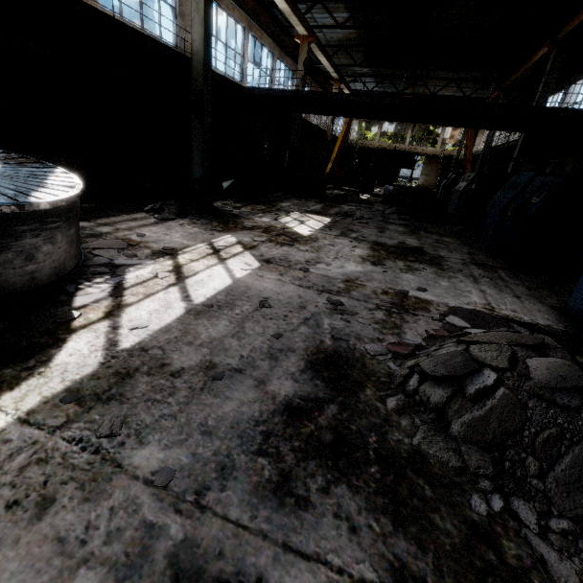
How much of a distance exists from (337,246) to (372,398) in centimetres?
418

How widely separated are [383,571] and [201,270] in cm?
345

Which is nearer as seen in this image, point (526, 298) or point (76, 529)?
point (76, 529)

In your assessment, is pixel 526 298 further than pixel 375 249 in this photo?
No

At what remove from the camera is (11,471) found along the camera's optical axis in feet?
4.64

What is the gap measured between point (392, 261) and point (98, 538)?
5.26 metres

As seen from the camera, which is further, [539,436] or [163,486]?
[539,436]

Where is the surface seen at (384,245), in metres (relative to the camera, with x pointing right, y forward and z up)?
(1.98, 6.57, 0.97)

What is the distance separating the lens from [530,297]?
4604 millimetres

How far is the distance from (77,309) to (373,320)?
286cm

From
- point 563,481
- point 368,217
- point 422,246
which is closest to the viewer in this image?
point 563,481

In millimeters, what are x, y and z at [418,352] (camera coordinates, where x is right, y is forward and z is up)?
(1155, 2796, -555)

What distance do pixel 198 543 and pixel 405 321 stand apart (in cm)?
274

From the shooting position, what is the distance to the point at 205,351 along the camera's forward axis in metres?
2.43

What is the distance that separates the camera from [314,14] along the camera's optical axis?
61.2 ft

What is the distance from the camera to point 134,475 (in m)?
1.47

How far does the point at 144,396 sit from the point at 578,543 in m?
2.37

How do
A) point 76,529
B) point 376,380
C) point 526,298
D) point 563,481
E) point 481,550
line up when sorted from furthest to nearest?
point 526,298, point 376,380, point 563,481, point 481,550, point 76,529

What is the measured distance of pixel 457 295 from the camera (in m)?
4.30

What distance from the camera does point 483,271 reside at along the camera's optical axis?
18.4 feet

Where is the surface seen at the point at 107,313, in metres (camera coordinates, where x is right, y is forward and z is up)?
(-1.66, 2.77, -0.20)

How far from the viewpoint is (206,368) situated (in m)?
2.24

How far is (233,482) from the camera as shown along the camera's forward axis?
1.49m
